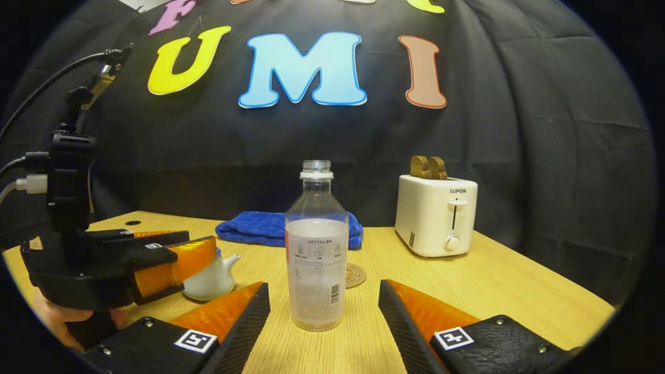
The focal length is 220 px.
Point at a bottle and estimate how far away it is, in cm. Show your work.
Location: (316, 247)
Opposite edges: (285, 244), (348, 247)
Size in the image = sqrt((348 - 285)^2 + (247 - 244)^2) = 63 px
True size: about 5.5 cm
Depth = focal length * true size / size in the image = 220 * 5.5 / 63 = 19.2 cm
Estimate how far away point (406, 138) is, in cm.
59.6
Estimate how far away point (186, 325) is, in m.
0.074
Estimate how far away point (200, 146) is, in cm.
60.8
